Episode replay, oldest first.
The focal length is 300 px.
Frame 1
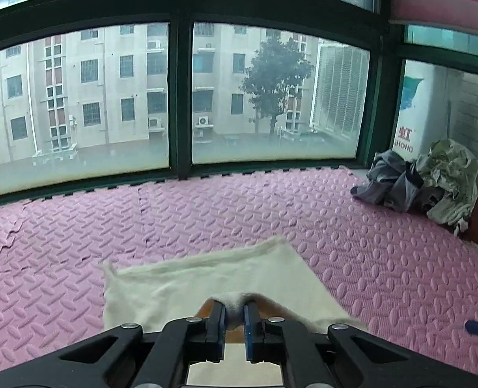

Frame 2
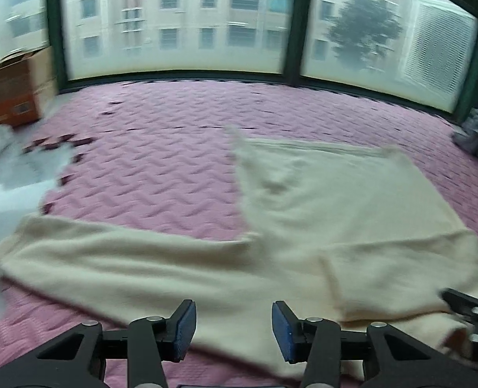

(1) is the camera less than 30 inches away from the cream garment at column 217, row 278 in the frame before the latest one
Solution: Yep.
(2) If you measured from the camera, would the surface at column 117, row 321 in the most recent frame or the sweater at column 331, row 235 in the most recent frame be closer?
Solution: surface at column 117, row 321 in the most recent frame
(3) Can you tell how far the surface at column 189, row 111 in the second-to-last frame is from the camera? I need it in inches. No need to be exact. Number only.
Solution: 27
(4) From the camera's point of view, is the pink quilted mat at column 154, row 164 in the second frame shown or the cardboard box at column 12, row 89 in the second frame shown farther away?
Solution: cardboard box
